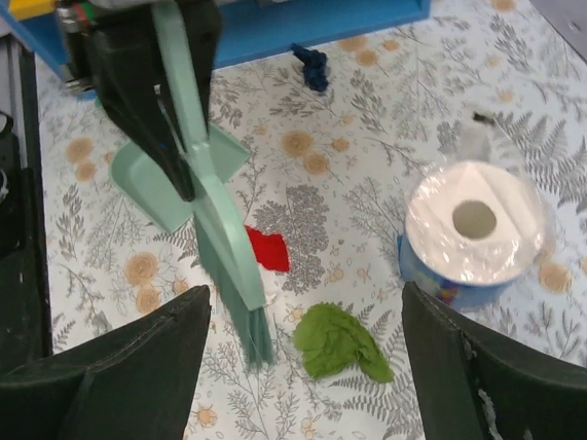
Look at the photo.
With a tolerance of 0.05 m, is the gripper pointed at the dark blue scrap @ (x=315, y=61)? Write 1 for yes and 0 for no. 0
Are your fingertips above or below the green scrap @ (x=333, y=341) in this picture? Above.
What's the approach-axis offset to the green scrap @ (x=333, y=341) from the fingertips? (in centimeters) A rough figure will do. 10 cm.
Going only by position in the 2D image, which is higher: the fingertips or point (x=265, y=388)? The fingertips.
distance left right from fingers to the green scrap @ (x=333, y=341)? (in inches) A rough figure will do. Right 1 in.
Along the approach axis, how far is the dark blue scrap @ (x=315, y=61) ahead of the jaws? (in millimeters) 429 mm.
